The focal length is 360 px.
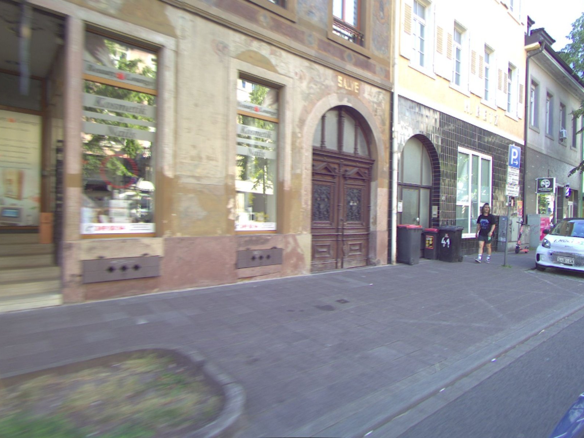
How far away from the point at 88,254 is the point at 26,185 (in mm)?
3386

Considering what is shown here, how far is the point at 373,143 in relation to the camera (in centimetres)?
935

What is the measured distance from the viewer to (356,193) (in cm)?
921

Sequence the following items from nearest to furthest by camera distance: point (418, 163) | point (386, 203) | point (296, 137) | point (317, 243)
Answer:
point (296, 137) → point (317, 243) → point (386, 203) → point (418, 163)

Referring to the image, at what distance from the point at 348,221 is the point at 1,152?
24.1 ft

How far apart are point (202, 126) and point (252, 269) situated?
2651 mm

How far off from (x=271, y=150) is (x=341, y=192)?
6.96 ft

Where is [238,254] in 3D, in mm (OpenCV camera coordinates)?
(-973, 638, 6685)

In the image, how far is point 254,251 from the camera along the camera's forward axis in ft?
22.5

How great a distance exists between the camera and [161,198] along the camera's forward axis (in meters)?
5.82

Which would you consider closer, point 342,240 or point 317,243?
point 317,243

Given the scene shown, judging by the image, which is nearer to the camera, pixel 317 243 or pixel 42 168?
pixel 317 243

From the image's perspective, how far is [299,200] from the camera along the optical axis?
7610mm

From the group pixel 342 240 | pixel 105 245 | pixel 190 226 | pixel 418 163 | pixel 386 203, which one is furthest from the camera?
pixel 418 163

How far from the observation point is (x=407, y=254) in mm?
9845

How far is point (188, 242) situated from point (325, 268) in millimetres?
3488

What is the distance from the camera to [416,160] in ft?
35.7

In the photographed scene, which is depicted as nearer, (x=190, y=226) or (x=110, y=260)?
(x=110, y=260)

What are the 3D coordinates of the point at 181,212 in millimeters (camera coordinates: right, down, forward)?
(-1826, -108, 6054)

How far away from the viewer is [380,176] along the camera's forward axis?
9.39 m

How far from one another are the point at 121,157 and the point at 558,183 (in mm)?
18159

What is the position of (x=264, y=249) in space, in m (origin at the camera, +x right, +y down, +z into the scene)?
(-0.53, 0.57, 7.03)

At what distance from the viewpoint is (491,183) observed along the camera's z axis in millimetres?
13814
